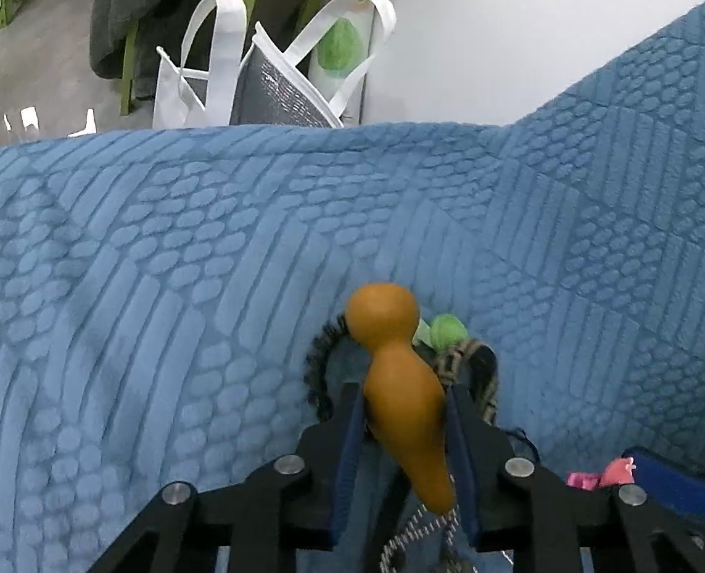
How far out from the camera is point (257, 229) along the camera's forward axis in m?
0.16

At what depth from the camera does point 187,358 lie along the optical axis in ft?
0.42

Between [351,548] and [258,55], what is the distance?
0.48 meters

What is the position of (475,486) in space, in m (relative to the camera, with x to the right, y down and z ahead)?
(0.025, 0.043, 0.070)

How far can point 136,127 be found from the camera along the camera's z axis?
1.921ft

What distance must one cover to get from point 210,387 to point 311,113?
34.2 centimetres

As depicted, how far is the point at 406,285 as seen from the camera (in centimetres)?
18.0

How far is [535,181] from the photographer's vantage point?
0.21m

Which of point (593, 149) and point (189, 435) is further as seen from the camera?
point (593, 149)

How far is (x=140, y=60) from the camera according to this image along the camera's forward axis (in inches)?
18.96

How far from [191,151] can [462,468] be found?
166mm

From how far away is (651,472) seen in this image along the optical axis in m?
0.11

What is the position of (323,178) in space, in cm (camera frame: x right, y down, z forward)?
(-1.5, -5.4, 18.5)

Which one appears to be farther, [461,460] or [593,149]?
[593,149]

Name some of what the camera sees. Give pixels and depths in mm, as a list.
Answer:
- blue bedspread (161,261): 137 mm
- orange gourd pendant (401,383): 117 mm

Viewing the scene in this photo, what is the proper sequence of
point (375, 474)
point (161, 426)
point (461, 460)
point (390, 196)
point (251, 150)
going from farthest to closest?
point (390, 196) → point (251, 150) → point (375, 474) → point (161, 426) → point (461, 460)

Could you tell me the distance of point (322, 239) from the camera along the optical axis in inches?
6.77

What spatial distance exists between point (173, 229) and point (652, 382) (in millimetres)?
273
